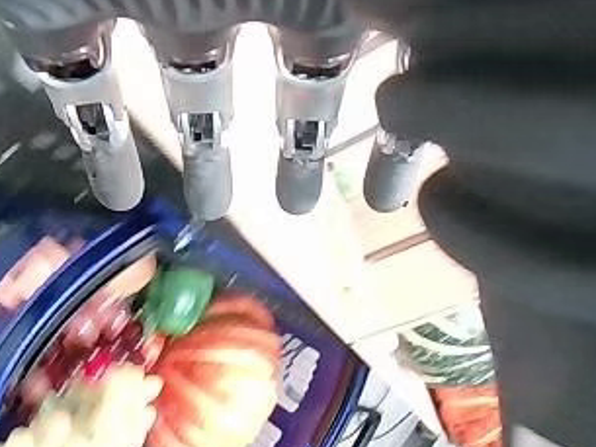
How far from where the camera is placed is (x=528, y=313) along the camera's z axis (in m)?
0.06

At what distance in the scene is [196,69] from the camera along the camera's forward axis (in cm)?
14.6

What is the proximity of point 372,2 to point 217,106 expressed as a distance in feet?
0.31

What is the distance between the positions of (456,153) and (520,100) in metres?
0.01

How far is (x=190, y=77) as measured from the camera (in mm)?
149

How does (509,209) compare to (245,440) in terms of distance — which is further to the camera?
(245,440)

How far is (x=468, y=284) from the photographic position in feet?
1.58

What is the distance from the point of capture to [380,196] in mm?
172

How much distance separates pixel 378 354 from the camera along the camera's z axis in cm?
54.7

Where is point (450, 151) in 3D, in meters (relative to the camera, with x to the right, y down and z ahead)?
(0.015, -0.007, 0.067)

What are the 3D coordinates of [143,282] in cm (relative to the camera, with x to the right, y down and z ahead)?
(-14.3, 5.4, 56.0)

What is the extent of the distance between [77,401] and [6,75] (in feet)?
1.26

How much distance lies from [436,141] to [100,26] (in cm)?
6.4

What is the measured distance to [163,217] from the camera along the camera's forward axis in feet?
1.40

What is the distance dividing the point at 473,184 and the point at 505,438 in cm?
3.2

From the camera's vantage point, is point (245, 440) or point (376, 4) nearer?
point (376, 4)

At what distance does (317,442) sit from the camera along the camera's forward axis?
0.71 meters

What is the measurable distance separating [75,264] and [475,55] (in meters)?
0.38

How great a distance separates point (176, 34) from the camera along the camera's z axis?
11.1cm

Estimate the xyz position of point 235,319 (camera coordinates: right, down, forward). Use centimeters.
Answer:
(-6.8, 10.3, 65.5)
